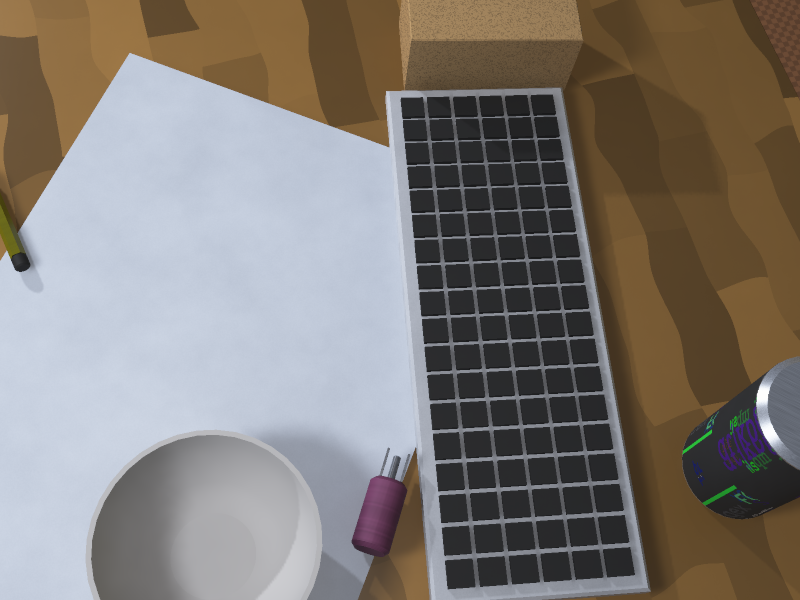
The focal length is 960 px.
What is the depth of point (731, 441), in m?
0.535
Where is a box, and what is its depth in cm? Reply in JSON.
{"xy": [488, 43], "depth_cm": 66.3}
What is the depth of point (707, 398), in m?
0.632
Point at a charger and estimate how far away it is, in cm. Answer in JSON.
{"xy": [381, 511], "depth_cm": 55.6}
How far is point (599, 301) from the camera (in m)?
0.640
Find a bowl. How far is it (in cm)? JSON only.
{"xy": [205, 524], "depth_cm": 56.8}
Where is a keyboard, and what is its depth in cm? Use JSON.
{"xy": [508, 353], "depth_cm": 61.5}
